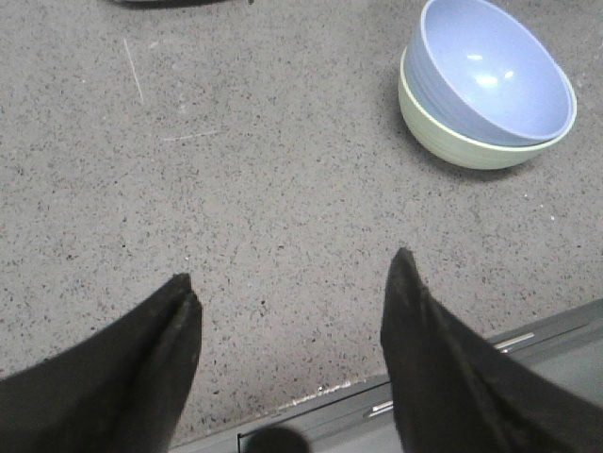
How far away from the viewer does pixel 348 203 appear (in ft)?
1.15

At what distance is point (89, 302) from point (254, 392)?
0.12 metres

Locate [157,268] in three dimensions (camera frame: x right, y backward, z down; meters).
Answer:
(-0.095, -0.307, 0.040)

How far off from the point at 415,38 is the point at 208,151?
0.565ft

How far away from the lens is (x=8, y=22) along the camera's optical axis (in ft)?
1.36

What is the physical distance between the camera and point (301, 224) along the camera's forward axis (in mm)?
336

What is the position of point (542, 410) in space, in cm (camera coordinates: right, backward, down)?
(3.4, -6.6, 2.9)

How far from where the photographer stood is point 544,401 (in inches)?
2.68

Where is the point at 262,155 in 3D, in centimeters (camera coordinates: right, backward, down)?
(-3.1, -36.5, -4.1)

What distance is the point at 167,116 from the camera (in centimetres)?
37.6

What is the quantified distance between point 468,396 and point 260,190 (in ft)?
0.92

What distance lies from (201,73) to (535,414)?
0.39m

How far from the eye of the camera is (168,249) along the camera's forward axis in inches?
12.39

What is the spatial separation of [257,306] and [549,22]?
43.8cm

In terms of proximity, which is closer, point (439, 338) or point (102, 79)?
point (439, 338)

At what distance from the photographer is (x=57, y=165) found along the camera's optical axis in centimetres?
34.0

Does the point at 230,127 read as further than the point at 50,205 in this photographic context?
Yes

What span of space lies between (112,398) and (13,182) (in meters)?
0.31

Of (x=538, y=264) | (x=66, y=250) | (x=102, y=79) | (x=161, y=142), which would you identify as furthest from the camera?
(x=102, y=79)

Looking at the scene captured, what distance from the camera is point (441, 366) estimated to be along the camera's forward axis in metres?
0.09

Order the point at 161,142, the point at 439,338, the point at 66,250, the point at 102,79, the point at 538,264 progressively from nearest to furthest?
the point at 439,338 → the point at 66,250 → the point at 538,264 → the point at 161,142 → the point at 102,79

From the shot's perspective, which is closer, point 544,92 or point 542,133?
point 542,133

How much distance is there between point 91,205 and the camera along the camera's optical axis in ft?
1.07
